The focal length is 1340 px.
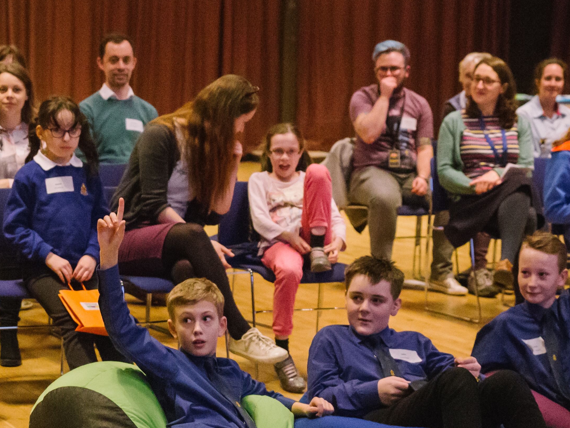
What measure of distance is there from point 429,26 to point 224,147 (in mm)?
8172

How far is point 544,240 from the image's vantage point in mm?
4471

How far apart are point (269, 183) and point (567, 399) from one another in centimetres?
205

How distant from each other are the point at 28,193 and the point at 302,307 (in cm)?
184

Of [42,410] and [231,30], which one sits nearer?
[42,410]

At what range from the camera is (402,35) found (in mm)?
13448

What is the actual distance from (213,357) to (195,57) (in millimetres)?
8930

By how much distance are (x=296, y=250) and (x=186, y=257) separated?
0.64 m

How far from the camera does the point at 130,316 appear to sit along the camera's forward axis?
394 cm

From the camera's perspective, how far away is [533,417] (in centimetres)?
393

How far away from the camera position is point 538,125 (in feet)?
26.3

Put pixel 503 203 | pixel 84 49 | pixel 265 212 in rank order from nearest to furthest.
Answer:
1. pixel 265 212
2. pixel 503 203
3. pixel 84 49

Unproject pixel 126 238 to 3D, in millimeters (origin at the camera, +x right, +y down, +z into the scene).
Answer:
(-654, 102, 5531)

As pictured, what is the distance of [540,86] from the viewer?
26.3 feet

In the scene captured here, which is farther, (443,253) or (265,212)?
(443,253)

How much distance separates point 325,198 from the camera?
5971mm

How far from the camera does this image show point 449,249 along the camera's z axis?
772 centimetres

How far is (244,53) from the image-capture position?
1286 centimetres

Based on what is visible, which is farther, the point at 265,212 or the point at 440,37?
the point at 440,37

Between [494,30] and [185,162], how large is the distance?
28.1ft

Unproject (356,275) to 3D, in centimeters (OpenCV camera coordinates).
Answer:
(22, 19, 426)

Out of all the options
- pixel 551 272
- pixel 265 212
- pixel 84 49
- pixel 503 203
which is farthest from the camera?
pixel 84 49

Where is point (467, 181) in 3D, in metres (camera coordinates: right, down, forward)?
(0.96, -0.17, 7.21)
